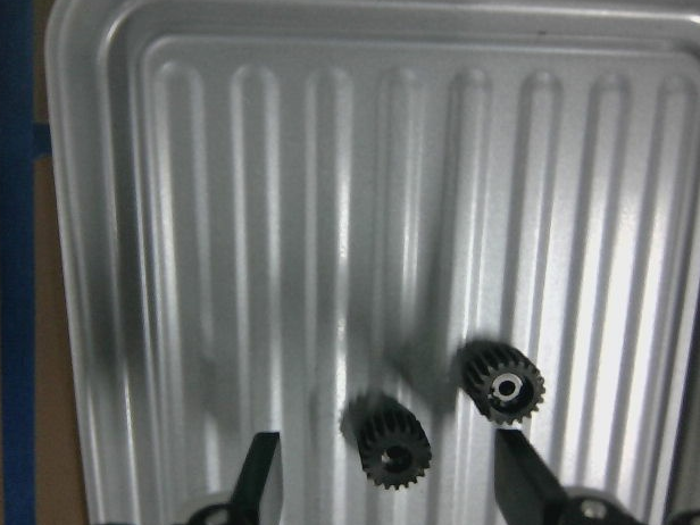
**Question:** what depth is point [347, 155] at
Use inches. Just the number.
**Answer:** 5.9

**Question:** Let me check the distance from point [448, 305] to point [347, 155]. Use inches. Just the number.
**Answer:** 2.1

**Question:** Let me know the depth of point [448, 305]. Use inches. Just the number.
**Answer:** 6.3

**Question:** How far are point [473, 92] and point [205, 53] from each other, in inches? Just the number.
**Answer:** 2.9

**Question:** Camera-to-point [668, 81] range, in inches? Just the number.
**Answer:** 6.0

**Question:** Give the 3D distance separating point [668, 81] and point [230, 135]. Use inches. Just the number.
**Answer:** 5.0

